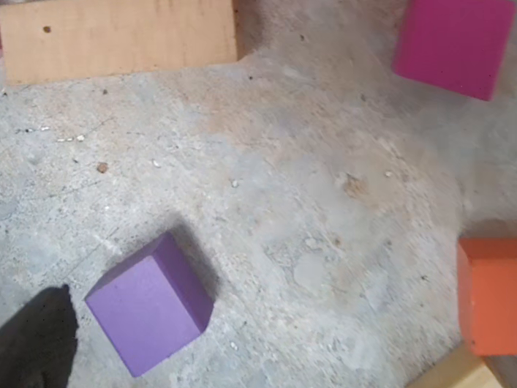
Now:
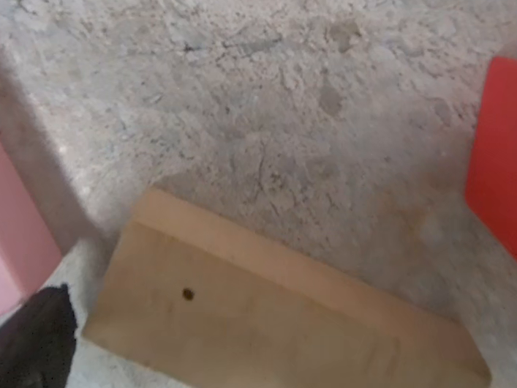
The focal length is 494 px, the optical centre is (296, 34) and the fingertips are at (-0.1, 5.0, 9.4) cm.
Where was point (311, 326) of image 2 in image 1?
[117, 7]
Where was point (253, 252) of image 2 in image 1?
out of view
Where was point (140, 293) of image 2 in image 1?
[23, 42]
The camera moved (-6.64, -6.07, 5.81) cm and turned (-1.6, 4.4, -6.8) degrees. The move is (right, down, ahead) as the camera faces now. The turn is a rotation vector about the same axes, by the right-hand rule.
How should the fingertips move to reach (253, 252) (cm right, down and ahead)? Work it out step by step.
In image 1: out of view, so can't triangulate
Depth ≈ 9.7 cm
Right of the camera ≈ -0.8 cm
Down from the camera ≈ 4.0 cm
From the fingertips = (right, down, depth) - fingertips = (-0.8, 4.0, 9.7) - (-0.1, 5.0, 9.4) = (-0.7, -1.0, 0.3) cm
Between the fingers? maybe
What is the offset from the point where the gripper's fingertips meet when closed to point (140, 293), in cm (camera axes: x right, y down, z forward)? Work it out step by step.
In image 1: (23, 42)
Lens distortion: small
Without the rotation = (23, 42) rotated by (1.6, -4.4, 6.8) degrees = (-27, -8)
Disparity in y = -8 - 293 = -301 px
Pixels from centre = -8 - 34 = -42 px
Depth = (focal length * move down - pixels from centre * move ahead) / disparity = (494 * (-6.07) - (-42) * 5.81) / (-301) = (-2998.58 - (-244.02)) / (-301) = -2754.56 / (-301) = 9.2 cm
Right of the camera ≈ -2.9 cm
Down from the camera ≈ 4.5 cm
From the fingertips = (right, down, depth) - fingertips = (-2.9, 4.5, 9.2) - (-0.1, 5.0, 9.4) = (-2.8, -0.5, -0.2) cm
Between the fingers? maybe
